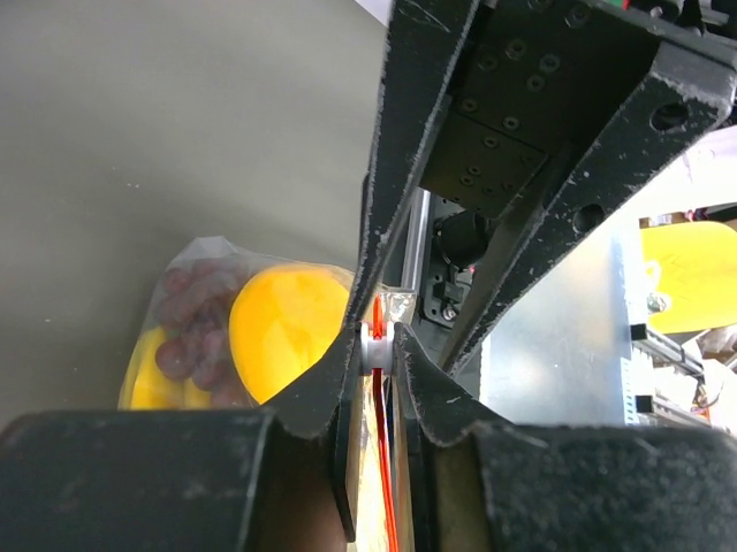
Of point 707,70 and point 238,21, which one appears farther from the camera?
point 238,21

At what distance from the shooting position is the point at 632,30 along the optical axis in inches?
4.14

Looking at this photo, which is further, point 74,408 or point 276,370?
point 74,408

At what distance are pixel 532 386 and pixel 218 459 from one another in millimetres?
604

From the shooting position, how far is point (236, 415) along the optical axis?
0.035 m

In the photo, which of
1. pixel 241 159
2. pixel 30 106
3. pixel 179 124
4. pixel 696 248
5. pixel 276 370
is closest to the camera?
pixel 276 370

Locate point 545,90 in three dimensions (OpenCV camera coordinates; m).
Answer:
(0.049, -0.054, 0.128)

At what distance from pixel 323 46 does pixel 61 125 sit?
0.914 ft

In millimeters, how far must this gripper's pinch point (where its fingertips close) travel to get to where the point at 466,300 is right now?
38

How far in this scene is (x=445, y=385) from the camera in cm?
9.3

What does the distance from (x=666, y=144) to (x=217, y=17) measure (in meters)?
0.418

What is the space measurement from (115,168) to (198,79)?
0.113 meters

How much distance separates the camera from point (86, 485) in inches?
1.24

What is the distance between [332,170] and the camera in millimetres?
452

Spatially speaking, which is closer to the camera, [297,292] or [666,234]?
[297,292]

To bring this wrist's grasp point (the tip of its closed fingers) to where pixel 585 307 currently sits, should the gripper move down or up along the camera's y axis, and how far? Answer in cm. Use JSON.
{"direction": "down", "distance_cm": 3.1}

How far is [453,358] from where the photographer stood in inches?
6.12

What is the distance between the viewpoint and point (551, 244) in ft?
0.438

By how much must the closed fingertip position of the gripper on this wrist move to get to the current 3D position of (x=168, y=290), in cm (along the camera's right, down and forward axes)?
(-14.7, -0.9, 16.8)

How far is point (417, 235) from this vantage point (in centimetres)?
50.5

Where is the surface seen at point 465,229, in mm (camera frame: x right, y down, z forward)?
(98, -51, 481)

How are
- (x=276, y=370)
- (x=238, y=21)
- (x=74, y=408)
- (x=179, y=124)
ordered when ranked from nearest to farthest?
(x=276, y=370), (x=74, y=408), (x=179, y=124), (x=238, y=21)

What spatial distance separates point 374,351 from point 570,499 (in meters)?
0.098

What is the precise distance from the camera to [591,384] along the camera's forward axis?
0.677m

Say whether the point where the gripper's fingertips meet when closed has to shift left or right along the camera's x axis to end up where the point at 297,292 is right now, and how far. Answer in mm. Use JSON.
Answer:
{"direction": "left", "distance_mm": 38}

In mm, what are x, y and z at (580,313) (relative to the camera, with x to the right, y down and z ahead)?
(325, 58, 705)

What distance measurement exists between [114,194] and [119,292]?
0.234 feet
